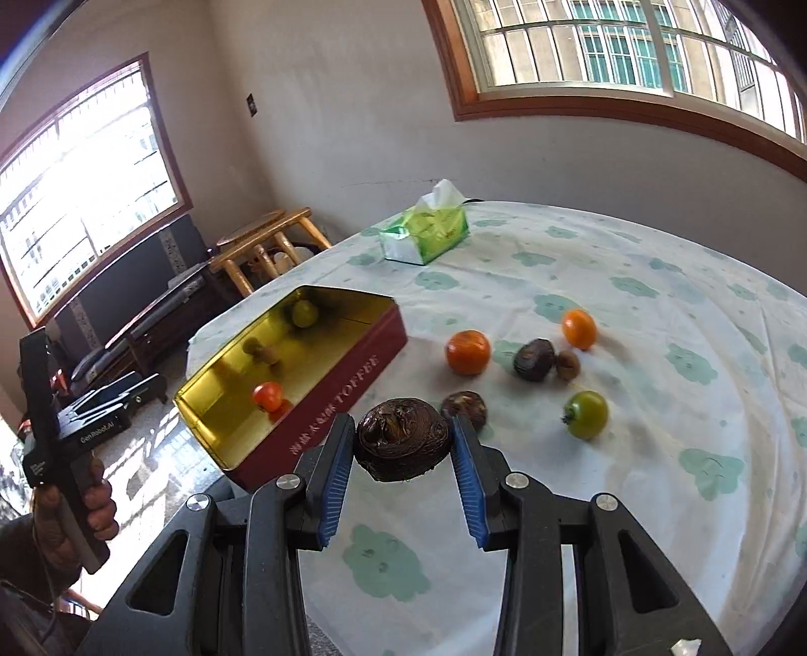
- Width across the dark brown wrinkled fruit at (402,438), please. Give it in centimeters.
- ~3 cm
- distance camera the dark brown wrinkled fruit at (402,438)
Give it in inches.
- ~4 in
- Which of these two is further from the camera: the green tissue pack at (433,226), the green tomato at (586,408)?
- the green tissue pack
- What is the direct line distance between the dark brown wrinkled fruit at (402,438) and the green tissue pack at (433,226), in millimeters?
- ~428 mm
